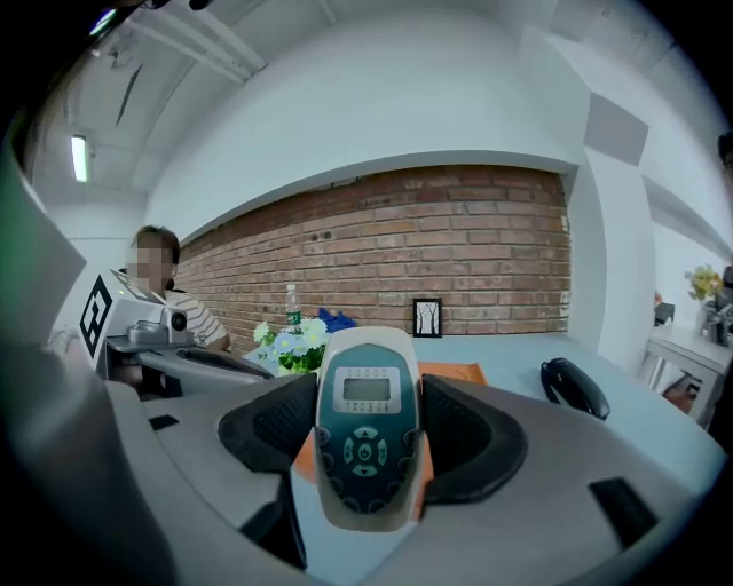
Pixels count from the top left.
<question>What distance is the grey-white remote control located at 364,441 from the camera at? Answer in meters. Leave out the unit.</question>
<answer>0.067</answer>
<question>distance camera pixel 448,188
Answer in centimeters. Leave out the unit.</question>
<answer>58.7</answer>
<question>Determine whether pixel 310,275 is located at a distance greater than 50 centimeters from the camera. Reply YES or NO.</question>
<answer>YES</answer>
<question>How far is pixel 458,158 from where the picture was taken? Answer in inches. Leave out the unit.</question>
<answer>19.2</answer>
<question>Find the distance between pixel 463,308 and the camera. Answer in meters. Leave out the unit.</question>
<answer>0.624</answer>
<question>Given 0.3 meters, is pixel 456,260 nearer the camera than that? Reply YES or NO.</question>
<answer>NO</answer>
